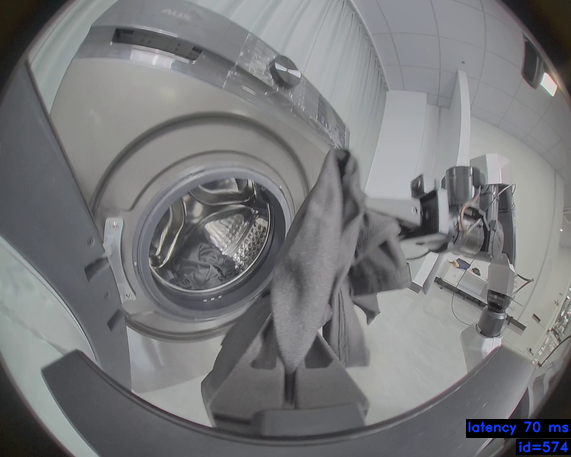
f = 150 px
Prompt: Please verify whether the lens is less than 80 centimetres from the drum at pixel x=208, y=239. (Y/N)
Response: Y

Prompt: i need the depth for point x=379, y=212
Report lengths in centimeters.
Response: 15.5 centimetres

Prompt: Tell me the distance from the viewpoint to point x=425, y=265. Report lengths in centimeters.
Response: 127.9 centimetres

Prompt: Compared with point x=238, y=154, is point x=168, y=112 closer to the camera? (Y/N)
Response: Y

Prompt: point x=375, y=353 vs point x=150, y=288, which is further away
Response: point x=375, y=353

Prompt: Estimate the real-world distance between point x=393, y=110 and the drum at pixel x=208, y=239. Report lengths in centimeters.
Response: 316.9 centimetres

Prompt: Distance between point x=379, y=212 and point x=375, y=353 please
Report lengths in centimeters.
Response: 86.8 centimetres

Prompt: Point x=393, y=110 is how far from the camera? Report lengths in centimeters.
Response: 184.1 centimetres

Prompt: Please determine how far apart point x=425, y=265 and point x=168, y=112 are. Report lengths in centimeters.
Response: 207.5 centimetres

